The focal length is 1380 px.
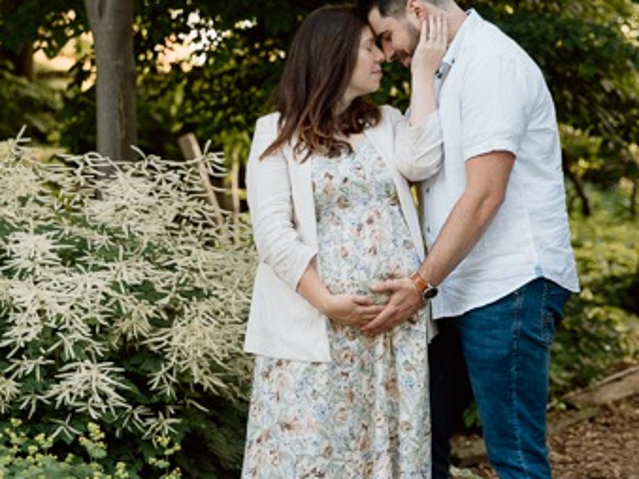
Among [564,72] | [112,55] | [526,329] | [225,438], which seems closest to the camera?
[526,329]

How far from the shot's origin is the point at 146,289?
4574 millimetres

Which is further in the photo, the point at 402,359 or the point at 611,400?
the point at 611,400

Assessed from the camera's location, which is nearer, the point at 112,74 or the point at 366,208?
the point at 366,208

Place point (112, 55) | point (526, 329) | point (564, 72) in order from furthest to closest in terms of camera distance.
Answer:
1. point (564, 72)
2. point (112, 55)
3. point (526, 329)

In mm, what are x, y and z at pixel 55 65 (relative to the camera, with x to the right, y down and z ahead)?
(-3877, -2566, 20638)

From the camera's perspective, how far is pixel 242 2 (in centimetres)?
627

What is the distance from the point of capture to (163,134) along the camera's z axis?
11.5m

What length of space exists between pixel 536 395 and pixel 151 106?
630cm

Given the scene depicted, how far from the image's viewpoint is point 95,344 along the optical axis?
166 inches

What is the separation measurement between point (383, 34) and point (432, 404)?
1068mm

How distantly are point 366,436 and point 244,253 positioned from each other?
4.06 ft

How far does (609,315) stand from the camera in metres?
9.63

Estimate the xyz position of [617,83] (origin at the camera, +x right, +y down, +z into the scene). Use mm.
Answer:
(1530, -800, 7052)

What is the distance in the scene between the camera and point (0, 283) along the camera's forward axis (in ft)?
14.2

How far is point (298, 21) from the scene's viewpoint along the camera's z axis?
630 cm

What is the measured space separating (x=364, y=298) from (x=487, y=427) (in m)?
0.52

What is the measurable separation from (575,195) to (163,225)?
13.5 metres

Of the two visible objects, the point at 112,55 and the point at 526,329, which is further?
the point at 112,55

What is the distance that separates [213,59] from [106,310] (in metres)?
2.81

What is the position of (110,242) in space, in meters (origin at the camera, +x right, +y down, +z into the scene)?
(-0.70, 0.01, 4.66)

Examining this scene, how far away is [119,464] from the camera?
4.01 metres

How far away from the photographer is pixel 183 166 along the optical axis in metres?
4.89
